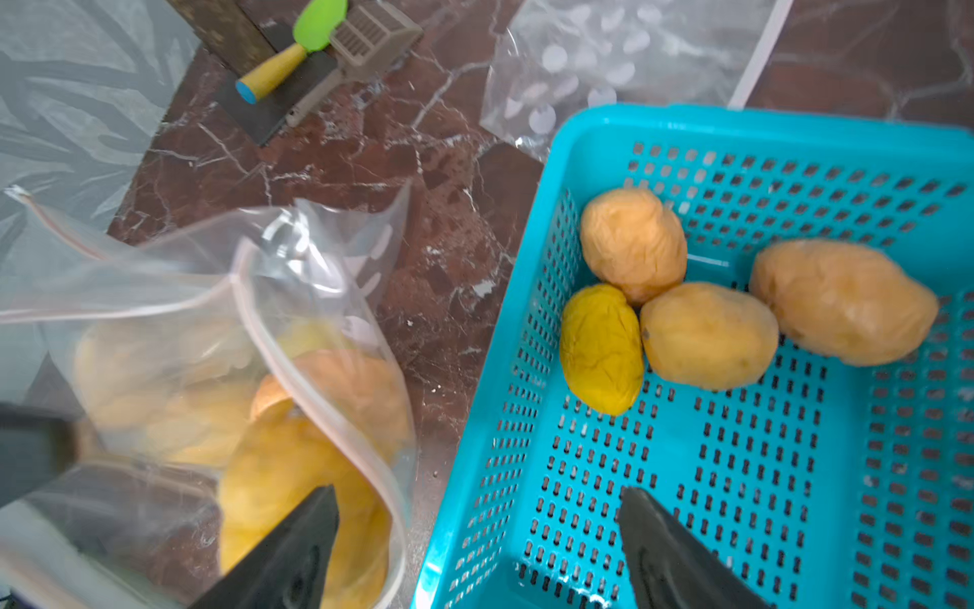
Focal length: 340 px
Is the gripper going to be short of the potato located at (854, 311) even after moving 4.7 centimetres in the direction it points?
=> yep
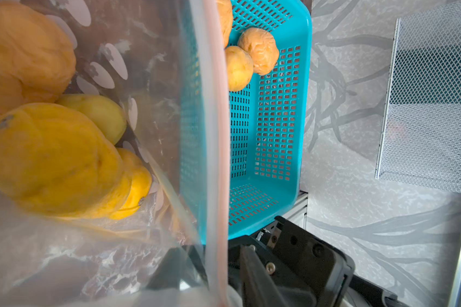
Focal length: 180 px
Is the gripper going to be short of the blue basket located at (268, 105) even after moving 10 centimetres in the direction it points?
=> yep
